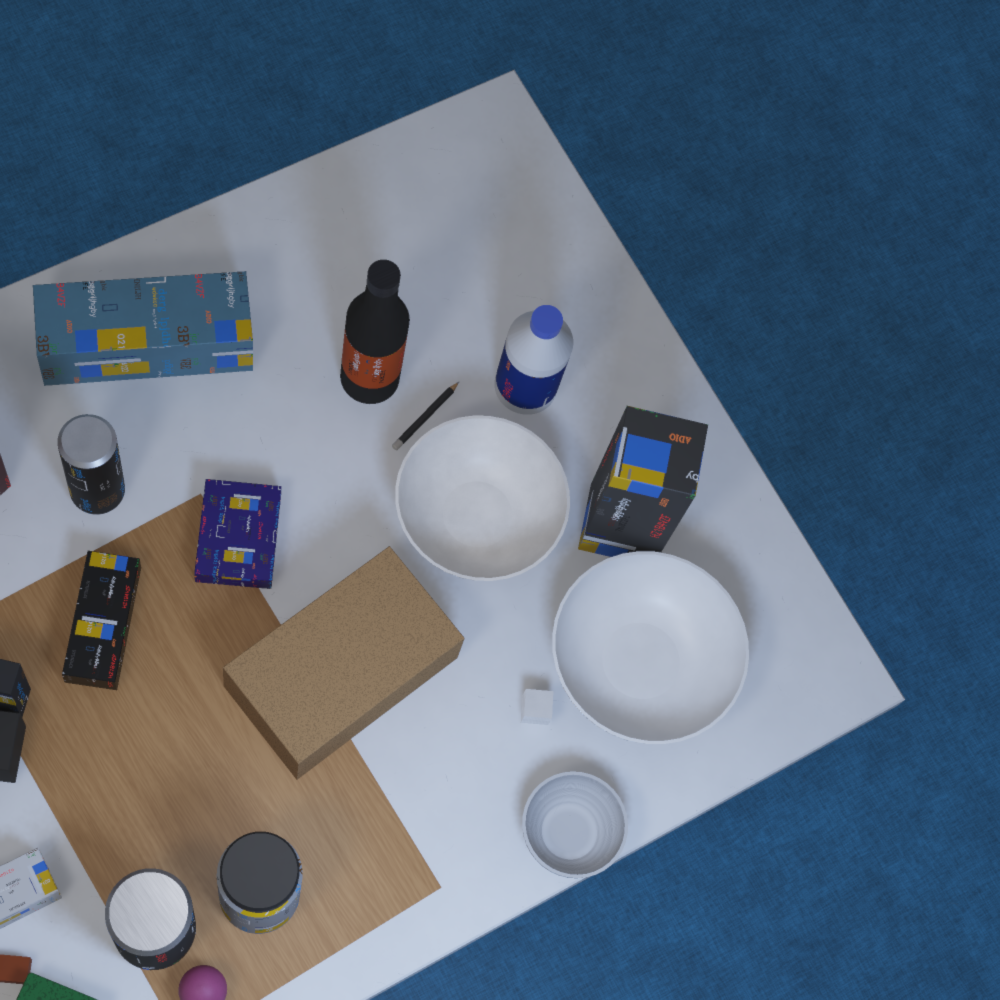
Input: What is the distance between the camera and the spot at pixel (852, 574)?
Output: approx. 2.94 m
Input: How distant is the box located at (238, 534) from the ball located at (202, 984)?
Output: approx. 0.42 m
Input: Please report the distance between the lens and the box located at (238, 534).
Output: approx. 1.89 m
Input: camera to the spot at pixel (70, 484) distance pls
Output: approx. 1.85 m
Input: How far is the bowl located at (650, 647) located from the spot at pixel (792, 657)?
Output: approx. 0.14 m
Input: Let me know whether the ball located at (202, 984) is farther from the camera than 4 m.
Output: no
